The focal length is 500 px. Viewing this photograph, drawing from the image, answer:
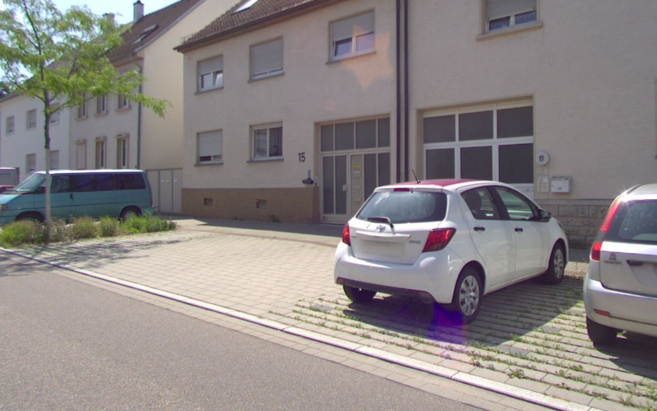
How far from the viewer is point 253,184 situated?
58.8ft

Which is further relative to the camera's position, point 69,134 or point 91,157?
point 69,134

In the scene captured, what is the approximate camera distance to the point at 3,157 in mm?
38179

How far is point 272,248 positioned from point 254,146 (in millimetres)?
7675

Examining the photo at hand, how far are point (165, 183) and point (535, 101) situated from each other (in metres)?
16.5

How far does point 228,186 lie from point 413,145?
8.36m

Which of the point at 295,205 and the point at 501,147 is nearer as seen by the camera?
the point at 501,147

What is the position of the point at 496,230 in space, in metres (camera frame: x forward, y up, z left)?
(5.64, -0.27, -1.92)

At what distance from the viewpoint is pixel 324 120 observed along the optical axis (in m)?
15.5

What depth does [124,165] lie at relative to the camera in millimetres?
25277

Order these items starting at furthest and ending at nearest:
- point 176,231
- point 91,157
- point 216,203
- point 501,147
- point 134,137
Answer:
1. point 91,157
2. point 134,137
3. point 216,203
4. point 176,231
5. point 501,147

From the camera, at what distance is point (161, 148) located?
954 inches

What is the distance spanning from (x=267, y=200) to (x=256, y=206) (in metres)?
0.69

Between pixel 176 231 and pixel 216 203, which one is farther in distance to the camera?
pixel 216 203

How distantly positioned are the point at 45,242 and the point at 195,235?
3.71 m

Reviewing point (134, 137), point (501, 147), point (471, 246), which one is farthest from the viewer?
point (134, 137)

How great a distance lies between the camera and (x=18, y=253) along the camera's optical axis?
39.0 feet

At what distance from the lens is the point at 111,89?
559 inches

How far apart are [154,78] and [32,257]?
48.0ft

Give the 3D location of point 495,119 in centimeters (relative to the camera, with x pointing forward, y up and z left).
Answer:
(1203, 207, -413)

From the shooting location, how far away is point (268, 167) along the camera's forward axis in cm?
1742

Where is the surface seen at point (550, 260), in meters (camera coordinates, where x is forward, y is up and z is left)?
(6.75, -0.72, -3.04)

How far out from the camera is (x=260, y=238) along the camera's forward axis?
1335 cm
